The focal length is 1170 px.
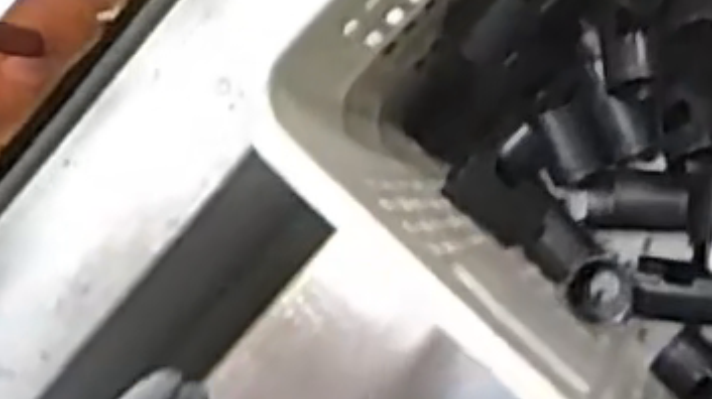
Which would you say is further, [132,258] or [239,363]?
[239,363]

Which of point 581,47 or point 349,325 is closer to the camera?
point 581,47

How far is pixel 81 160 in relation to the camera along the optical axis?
69.1 cm

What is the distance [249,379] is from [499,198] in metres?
0.250

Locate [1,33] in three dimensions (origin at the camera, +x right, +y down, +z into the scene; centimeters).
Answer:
(-18.5, -8.6, 64.3)

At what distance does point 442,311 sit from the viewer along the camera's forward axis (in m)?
0.541

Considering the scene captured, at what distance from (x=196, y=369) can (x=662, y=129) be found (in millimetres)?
374

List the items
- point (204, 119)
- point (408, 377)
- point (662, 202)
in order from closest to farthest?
point (204, 119) < point (662, 202) < point (408, 377)

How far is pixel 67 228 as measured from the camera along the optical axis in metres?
0.694

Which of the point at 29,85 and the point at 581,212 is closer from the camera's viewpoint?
the point at 29,85

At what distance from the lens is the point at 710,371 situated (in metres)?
0.726

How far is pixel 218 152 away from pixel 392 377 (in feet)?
0.815

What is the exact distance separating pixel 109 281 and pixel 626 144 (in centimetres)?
33.1

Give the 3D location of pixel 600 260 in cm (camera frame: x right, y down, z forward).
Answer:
(16.2, 4.0, 76.0)

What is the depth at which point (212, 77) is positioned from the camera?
2.191 ft

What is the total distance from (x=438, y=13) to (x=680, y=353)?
0.883 feet

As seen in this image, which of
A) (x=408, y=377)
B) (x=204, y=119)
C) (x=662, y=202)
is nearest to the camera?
(x=204, y=119)

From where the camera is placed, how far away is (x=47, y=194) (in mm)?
697

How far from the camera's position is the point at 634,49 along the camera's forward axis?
2.313 ft

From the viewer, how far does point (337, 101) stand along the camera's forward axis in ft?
2.125

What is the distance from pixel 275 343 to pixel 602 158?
27.8 cm

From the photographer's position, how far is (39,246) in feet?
2.289

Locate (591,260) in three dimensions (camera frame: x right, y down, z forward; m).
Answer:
(0.157, 0.041, 0.764)
